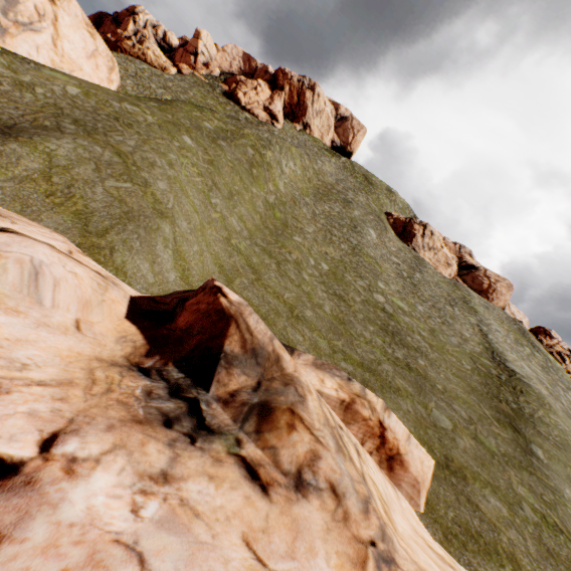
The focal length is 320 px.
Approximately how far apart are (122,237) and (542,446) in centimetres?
2482

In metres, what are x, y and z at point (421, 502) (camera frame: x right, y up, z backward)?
(4.66, -7.35, -11.13)

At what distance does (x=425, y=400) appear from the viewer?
58.5 feet

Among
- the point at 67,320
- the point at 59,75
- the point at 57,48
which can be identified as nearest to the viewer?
the point at 67,320

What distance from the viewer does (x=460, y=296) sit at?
143 feet

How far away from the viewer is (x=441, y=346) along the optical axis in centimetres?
2610

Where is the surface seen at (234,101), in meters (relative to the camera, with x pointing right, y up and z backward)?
(-9.77, 35.97, -61.44)

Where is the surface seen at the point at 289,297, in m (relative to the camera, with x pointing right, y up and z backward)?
(0.25, -0.68, -20.09)

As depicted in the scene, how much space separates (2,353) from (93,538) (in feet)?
13.4

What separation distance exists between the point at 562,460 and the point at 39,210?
28204 mm

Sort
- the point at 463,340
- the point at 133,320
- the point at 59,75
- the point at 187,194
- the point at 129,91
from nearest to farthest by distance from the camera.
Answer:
the point at 133,320
the point at 187,194
the point at 59,75
the point at 463,340
the point at 129,91

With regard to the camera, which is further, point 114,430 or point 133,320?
point 133,320

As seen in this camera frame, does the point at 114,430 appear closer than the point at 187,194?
Yes

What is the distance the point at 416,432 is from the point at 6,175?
19062mm

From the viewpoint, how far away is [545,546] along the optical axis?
12115 millimetres

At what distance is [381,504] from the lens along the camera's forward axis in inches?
294

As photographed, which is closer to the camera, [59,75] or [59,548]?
[59,548]

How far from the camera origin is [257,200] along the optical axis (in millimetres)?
27799

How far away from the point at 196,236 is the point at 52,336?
948cm

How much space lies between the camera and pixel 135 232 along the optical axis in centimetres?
1284

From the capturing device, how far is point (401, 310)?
28776 millimetres

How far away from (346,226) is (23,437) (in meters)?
38.0

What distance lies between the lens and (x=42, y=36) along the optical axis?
2080 centimetres
